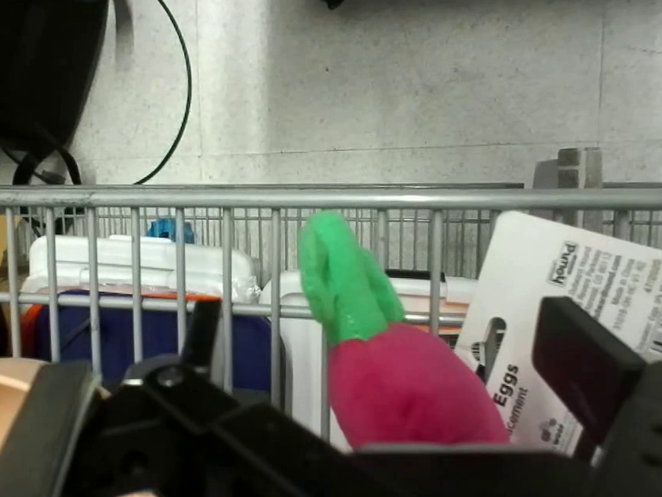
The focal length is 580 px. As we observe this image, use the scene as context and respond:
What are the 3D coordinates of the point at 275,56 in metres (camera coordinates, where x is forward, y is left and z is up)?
(0.925, 0.090, 0.307)

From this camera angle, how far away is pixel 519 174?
0.89m

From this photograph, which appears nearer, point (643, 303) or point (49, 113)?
point (643, 303)

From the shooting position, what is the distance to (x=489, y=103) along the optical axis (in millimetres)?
887

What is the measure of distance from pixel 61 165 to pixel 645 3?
0.91 m

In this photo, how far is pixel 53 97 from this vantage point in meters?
0.87

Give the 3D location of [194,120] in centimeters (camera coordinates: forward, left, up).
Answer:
(95.2, 23.0, 21.4)

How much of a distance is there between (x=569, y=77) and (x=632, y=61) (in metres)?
0.08

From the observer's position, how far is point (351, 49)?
907 mm

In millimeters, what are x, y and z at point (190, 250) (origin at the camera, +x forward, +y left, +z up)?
(671, 167, -2)

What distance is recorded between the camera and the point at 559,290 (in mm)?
191

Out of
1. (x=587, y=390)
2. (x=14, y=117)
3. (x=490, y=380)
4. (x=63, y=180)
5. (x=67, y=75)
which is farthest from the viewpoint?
(x=63, y=180)

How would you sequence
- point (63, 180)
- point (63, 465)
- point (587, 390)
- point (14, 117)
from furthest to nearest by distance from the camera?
point (63, 180)
point (14, 117)
point (587, 390)
point (63, 465)

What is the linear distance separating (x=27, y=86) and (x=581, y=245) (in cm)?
85.5

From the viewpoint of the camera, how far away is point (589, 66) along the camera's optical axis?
863mm

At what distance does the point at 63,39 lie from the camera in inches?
33.47

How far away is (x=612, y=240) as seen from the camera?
0.603ft

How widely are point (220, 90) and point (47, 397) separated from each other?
898mm

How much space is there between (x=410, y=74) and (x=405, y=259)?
28.6 centimetres

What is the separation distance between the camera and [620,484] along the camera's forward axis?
80mm

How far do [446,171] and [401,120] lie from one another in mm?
105

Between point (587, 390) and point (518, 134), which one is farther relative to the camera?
point (518, 134)

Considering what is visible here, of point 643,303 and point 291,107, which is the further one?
point 291,107
